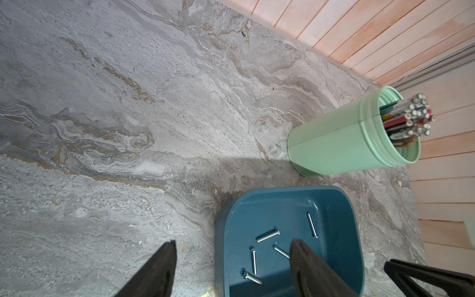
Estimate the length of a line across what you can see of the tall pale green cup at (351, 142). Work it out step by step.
Actual span ≈ 9.0 cm
Endpoints: (338, 108), (362, 169)
Span in the image = √((362 - 338)² + (169 - 108)²) = 66 px
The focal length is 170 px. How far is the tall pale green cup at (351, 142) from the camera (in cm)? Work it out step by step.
Depth = focal length × actual span / span in the image = 170 × 9.0 / 66 = 23.2 cm
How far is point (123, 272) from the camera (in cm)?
18.6
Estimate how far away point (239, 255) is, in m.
0.242
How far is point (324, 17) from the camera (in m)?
0.395
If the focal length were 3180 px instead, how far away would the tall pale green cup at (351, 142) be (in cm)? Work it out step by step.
Depth = focal length × actual span / span in the image = 3180 × 9.0 / 66 = 433.6 cm
